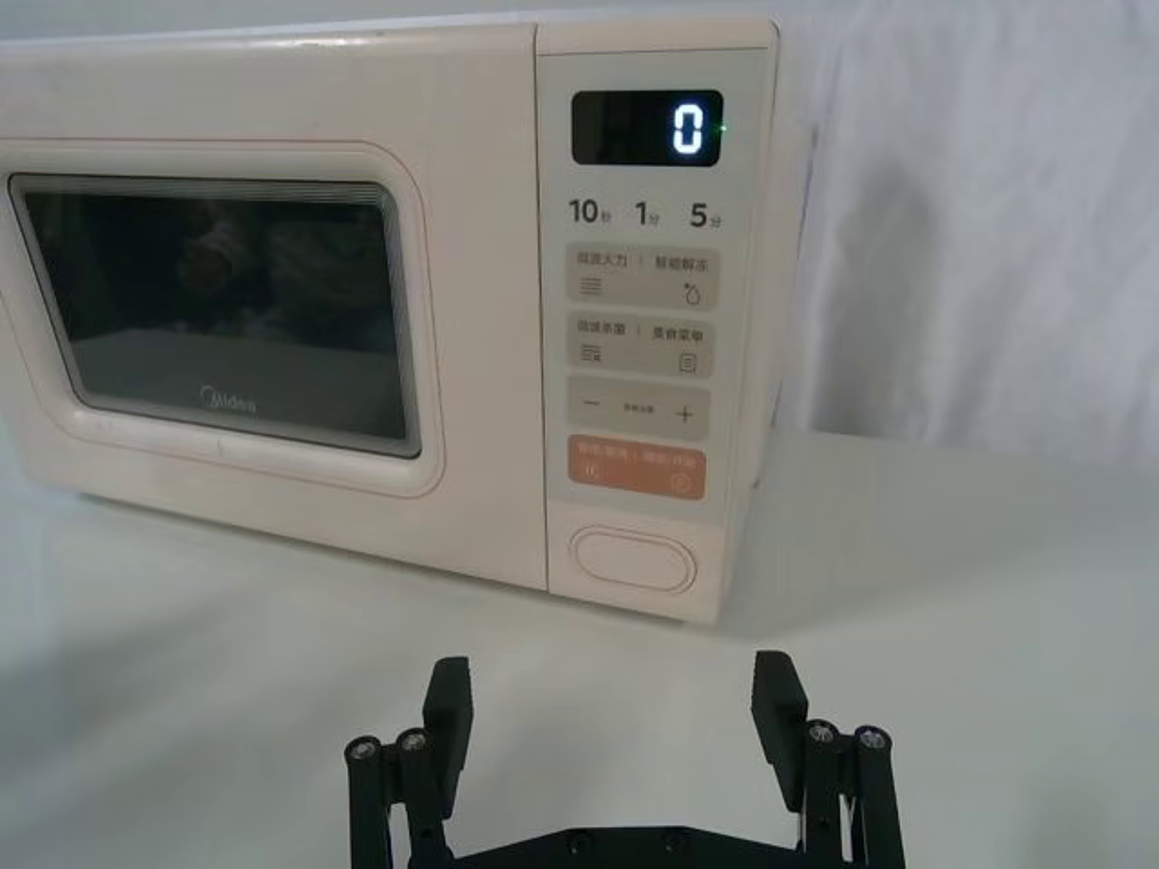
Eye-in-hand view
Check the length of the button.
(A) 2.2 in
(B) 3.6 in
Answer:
(A) 2.2 in
